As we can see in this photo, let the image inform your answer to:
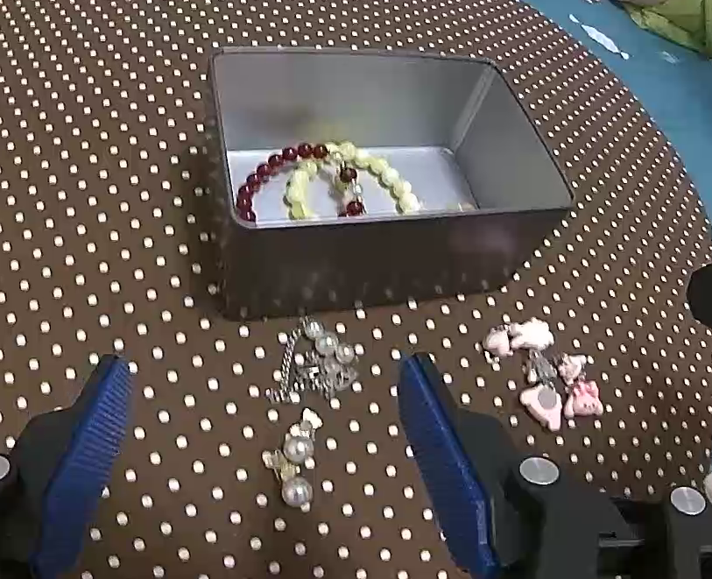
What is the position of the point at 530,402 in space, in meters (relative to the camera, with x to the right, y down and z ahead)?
(0.080, 0.052, 0.234)

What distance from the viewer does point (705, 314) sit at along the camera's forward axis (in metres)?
0.14

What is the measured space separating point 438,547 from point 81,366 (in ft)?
0.52

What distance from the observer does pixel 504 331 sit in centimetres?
24.4

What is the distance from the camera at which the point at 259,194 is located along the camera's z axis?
256mm

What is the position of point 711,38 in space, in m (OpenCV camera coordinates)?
(1.036, -0.646, 1.161)

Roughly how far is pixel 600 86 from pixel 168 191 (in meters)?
0.36

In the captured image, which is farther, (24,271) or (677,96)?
(677,96)

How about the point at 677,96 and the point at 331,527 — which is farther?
the point at 677,96

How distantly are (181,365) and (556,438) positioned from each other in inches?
6.71

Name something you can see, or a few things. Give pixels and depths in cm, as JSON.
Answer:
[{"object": "table", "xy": [91, 184], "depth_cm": 23.7}]

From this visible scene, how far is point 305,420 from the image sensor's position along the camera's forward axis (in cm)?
20.7

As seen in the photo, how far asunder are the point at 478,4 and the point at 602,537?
456 millimetres

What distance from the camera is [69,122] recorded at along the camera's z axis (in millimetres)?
254

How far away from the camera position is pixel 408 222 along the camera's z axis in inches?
7.39

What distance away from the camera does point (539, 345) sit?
0.25 m

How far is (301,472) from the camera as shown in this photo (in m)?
0.20

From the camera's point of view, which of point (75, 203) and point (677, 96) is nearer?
point (75, 203)
